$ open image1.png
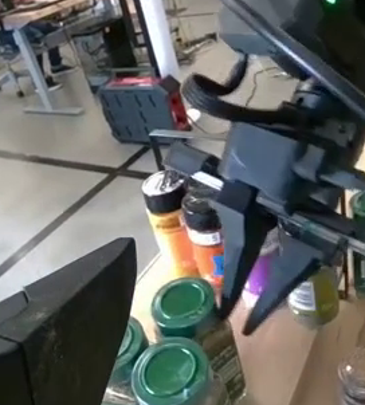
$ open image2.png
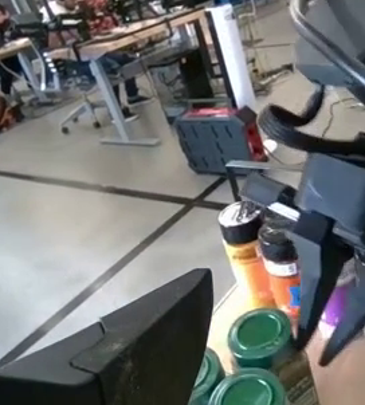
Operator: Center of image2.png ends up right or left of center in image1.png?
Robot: left
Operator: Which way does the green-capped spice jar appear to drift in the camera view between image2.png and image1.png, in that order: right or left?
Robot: left
